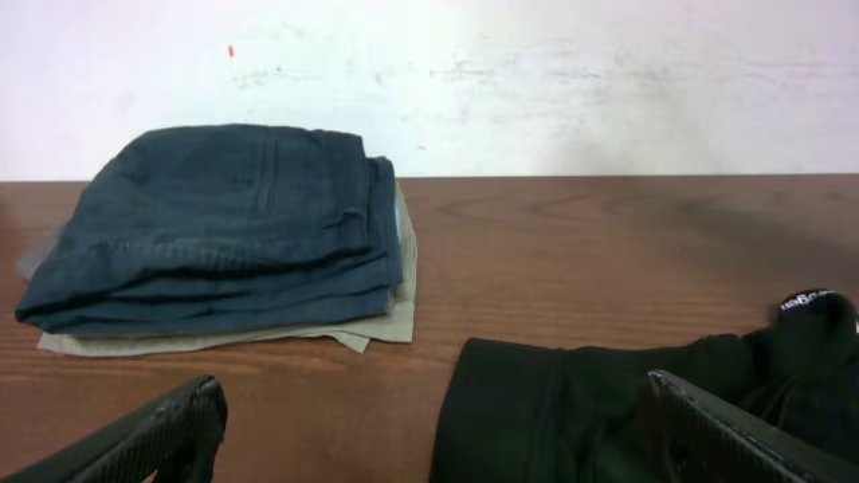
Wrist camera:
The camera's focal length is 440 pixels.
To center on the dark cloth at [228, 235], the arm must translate left.
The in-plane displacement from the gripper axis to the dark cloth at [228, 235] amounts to 6in left and 3in down.
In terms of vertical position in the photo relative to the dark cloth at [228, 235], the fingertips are further down.
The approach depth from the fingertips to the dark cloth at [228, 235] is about 9in.
